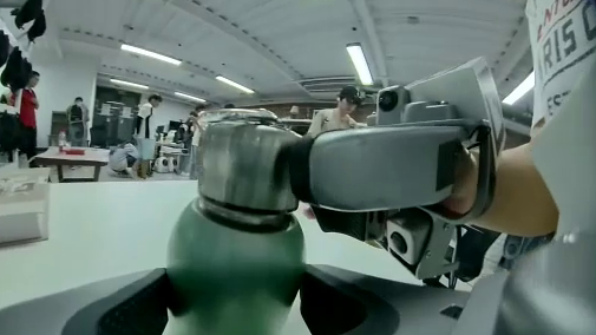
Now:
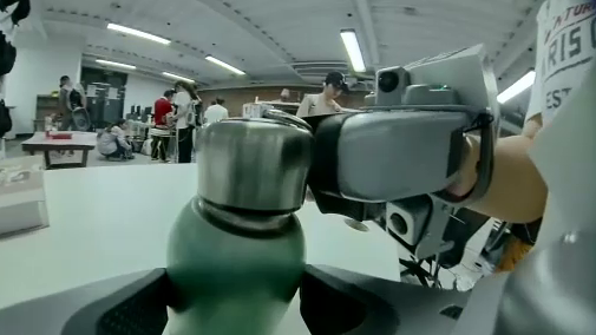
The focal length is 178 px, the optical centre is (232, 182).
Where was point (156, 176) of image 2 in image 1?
[165, 191]
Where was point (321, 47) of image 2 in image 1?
[328, 63]
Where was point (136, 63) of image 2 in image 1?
[149, 83]
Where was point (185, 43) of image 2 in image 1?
[196, 63]
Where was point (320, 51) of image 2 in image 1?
[327, 67]
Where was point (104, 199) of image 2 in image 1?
[110, 213]
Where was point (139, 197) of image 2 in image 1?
[146, 212]
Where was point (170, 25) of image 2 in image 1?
[181, 46]
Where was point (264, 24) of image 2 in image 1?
[272, 43]
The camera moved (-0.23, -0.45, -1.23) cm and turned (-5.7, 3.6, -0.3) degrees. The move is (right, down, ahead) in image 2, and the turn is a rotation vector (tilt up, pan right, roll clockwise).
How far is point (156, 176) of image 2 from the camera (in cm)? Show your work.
Match in image 1: (165, 191)
Lens distortion: small
With the camera's turn undone = (165, 191) rotated by (5.7, -3.6, 0.3) degrees = (152, 173)
Shift in x = 152 - 156 = -4 px, too small to triangulate
Estimated depth ≈ 42.6 cm
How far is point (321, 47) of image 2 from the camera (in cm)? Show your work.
Match in image 1: (328, 63)
Lens distortion: too large to triangulate
Estimated depth ≈ 273.1 cm
